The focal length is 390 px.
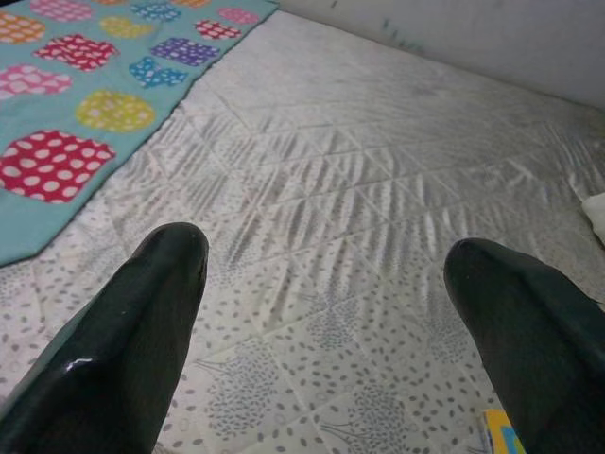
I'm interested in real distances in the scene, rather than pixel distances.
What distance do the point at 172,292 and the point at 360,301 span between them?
1.512ft

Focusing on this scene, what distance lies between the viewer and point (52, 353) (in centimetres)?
5.8

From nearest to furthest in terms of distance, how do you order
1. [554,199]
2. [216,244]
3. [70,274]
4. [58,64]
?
[70,274] → [216,244] → [58,64] → [554,199]

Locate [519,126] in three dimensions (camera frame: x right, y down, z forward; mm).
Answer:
(602, -281, 1078)

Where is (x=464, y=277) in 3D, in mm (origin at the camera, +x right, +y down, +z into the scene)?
(39, 13, 94)

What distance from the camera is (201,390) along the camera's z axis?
0.394 metres

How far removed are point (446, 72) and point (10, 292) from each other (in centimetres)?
128.0

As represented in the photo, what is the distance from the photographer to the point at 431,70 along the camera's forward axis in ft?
4.053

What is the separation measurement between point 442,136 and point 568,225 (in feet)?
1.080

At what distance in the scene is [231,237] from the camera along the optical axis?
0.547 metres

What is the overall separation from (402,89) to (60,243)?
91.9 cm

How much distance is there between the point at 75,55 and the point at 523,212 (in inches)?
38.40

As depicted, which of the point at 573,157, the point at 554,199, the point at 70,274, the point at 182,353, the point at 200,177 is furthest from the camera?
the point at 573,157

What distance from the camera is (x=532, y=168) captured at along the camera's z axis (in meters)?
0.919

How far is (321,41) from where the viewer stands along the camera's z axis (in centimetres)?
119.2

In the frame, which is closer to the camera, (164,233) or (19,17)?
(164,233)

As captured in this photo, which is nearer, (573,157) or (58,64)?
(58,64)

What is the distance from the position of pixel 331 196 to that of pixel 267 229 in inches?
5.73

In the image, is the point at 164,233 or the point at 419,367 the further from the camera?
the point at 419,367

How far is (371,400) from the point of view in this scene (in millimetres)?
424

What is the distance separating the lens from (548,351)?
64mm

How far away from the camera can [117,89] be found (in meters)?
0.746

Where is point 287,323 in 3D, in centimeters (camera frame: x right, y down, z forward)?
(-2.2, 11.8, 47.0)
